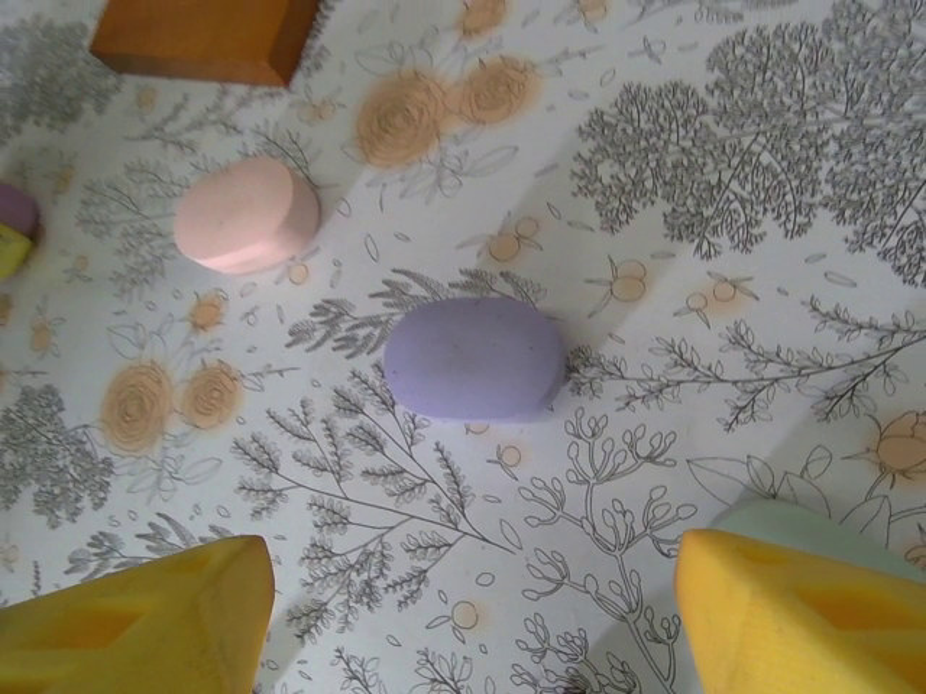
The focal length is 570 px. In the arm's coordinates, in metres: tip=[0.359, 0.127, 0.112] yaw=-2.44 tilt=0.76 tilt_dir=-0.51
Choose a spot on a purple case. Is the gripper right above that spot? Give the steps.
Purple case: pixel (468, 360)
Where the gripper would land: (569, 529)
Error right in the picture ~ -0.024 m
Error up in the picture ~ 0.052 m
Picture right, in the arm's axes = (cos(yaw), sin(yaw)) = (cos(-2.44), sin(-2.44)) = (-0.764, -0.645)
Picture up, in the arm's axes = (-sin(yaw), cos(yaw)) = (0.645, -0.764)
Move = error right * picture right + error up * picture up = -0.024 * (-0.764, -0.645) + 0.052 * (0.645, -0.764) = (0.052, -0.024) m
Target = tip + move = (0.359, 0.127) + (0.052, -0.024) = (0.411, 0.103) m
Length of the move = sqrt(0.052**2 + (-0.024)**2) = 0.057 m
Lined up (within 0.02 m)? 0.057 >= 0.02, so no
